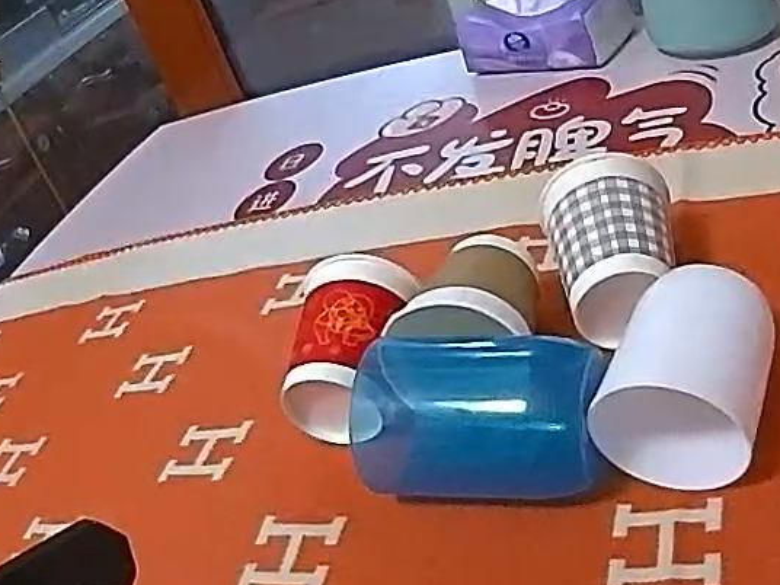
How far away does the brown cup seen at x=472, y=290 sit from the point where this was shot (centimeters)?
42.7cm
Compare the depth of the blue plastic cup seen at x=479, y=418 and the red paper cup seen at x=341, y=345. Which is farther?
the red paper cup
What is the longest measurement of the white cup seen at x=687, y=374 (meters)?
0.103m
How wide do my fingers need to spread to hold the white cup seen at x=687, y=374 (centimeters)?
6.6cm
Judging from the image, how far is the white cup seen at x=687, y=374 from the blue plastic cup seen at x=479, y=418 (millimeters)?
90mm
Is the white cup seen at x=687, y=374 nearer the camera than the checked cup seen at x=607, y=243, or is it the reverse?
the white cup
